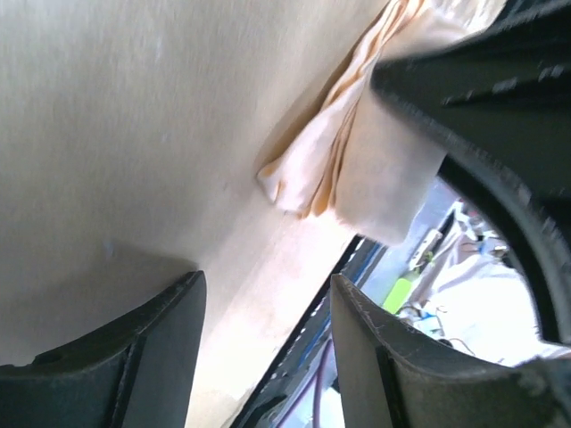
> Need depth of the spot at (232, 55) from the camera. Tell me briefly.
102 millimetres or so.
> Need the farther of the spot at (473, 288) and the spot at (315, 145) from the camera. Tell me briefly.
The spot at (473, 288) is the more distant one.
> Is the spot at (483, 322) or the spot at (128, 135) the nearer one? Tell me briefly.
The spot at (128, 135) is closer to the camera.
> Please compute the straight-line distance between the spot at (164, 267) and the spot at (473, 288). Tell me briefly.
Roughly 1109 millimetres.
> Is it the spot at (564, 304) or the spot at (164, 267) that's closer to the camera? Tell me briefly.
That's the spot at (564, 304).
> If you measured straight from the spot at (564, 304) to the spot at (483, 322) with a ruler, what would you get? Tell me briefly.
I'd say 1097 millimetres.
